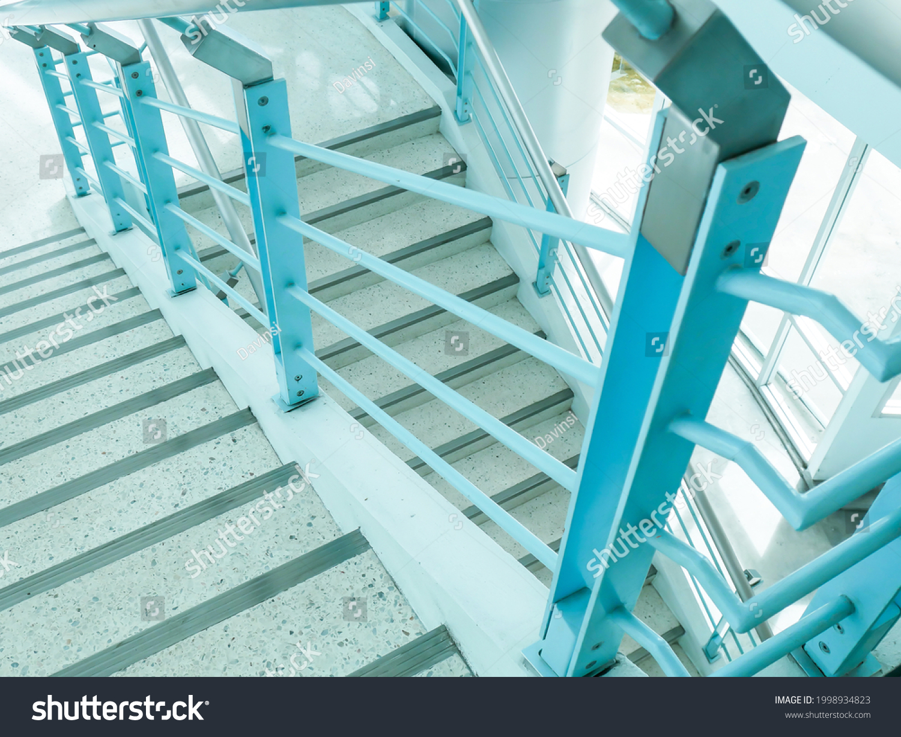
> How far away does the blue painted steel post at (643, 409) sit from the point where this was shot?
1.73 meters
